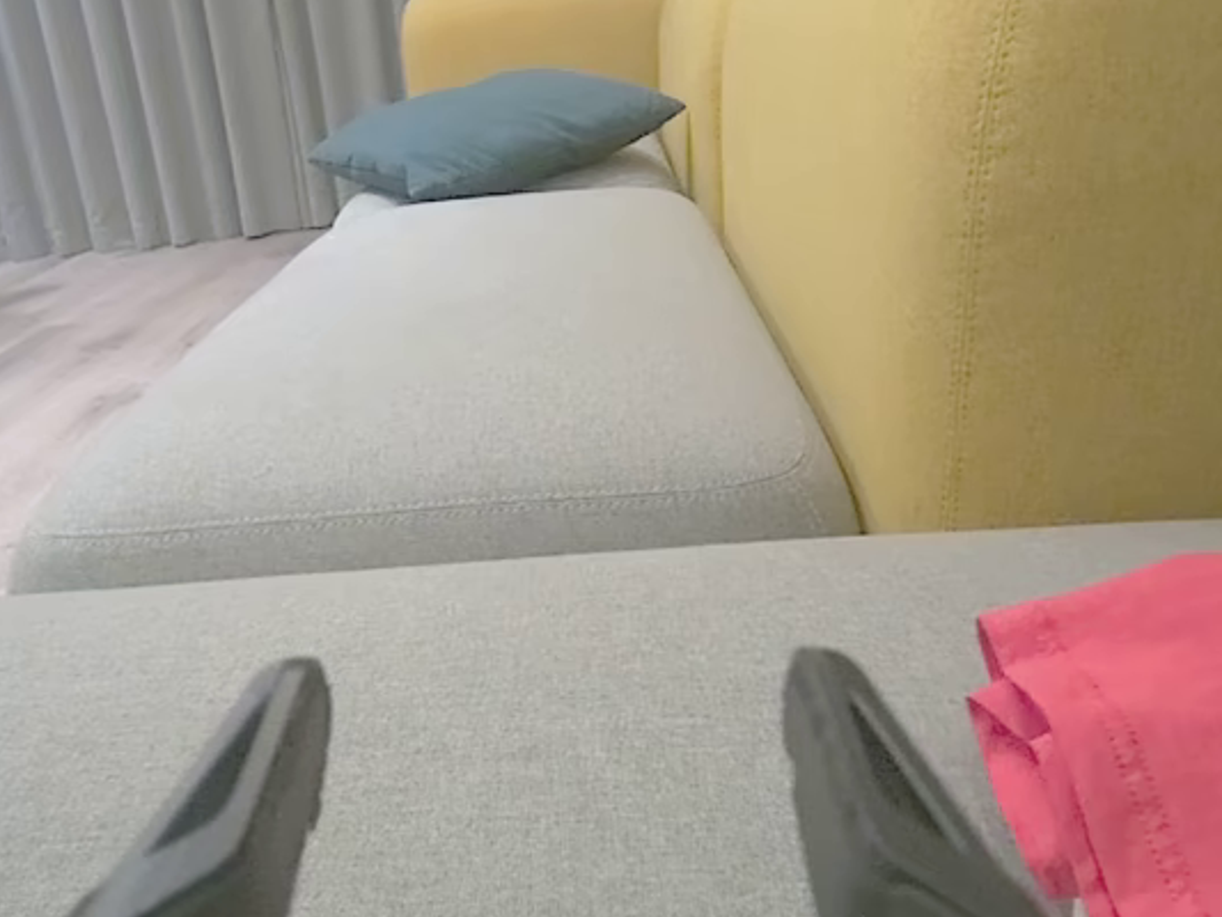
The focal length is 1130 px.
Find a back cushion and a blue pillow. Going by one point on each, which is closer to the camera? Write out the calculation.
Back cushion: pixel (1145, 69), depth ≈ 51.6 cm
Blue pillow: pixel (482, 138), depth ≈ 169.8 cm
Comparison: 51.6 < 169.8
Closer: back cushion
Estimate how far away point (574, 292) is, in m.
1.031
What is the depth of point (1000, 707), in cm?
30.5
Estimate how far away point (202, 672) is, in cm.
44.4
